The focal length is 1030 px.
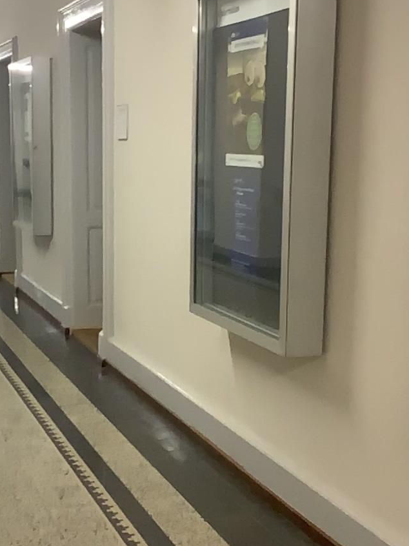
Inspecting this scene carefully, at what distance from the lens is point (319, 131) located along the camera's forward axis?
3826 millimetres

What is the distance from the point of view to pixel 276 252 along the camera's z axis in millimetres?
4129

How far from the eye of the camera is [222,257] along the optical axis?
4612 mm

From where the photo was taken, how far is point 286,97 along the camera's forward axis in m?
4.01

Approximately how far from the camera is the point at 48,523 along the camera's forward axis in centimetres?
407

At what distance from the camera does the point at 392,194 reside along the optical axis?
3.50 meters

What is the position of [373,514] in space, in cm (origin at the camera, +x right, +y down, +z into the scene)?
(59, 85, 365)

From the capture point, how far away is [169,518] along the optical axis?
13.5 ft

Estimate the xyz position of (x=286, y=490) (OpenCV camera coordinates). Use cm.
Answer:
(34, 91, 433)

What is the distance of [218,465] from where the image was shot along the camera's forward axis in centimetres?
491

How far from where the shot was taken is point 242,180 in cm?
443
